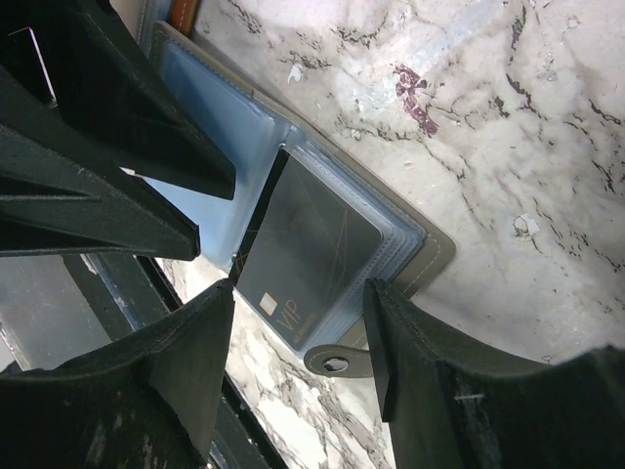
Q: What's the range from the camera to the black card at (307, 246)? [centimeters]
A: 16.0
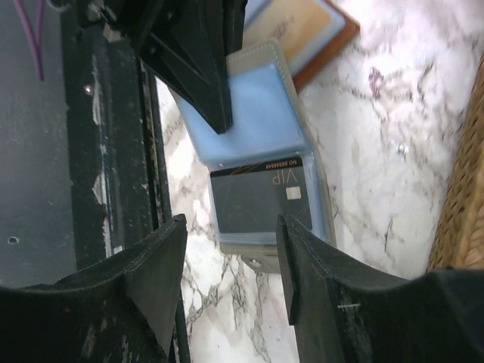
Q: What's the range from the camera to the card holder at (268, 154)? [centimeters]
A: 22.1
